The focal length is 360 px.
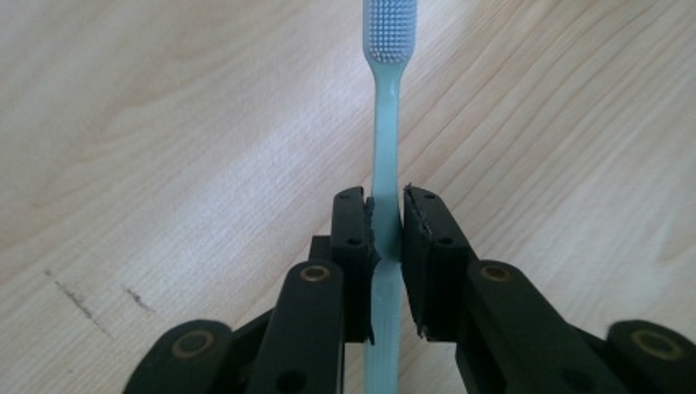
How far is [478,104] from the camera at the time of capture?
0.17 meters

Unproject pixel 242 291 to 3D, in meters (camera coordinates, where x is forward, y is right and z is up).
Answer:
(0.165, -0.049, -0.044)

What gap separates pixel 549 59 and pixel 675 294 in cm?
12.7

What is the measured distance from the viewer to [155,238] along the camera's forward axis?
6.44 inches

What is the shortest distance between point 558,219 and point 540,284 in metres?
0.03

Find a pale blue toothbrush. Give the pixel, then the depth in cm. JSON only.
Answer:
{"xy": [386, 155], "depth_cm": 9.4}

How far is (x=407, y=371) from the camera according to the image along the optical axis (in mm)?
166

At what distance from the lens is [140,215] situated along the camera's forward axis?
16.3 centimetres

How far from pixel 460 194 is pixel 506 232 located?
28mm

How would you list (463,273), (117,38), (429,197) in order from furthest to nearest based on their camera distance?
(117,38)
(429,197)
(463,273)

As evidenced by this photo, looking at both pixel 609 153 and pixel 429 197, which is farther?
pixel 609 153

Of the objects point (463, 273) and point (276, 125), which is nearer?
point (463, 273)

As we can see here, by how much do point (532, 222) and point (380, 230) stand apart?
10.7cm

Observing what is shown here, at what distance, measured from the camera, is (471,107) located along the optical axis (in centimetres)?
16.8

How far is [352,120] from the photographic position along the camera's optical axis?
16.6 cm

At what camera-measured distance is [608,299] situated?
16.9cm

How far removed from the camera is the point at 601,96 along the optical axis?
169 mm

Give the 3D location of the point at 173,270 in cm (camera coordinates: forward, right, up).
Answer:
(16.4, -8.1, -3.4)
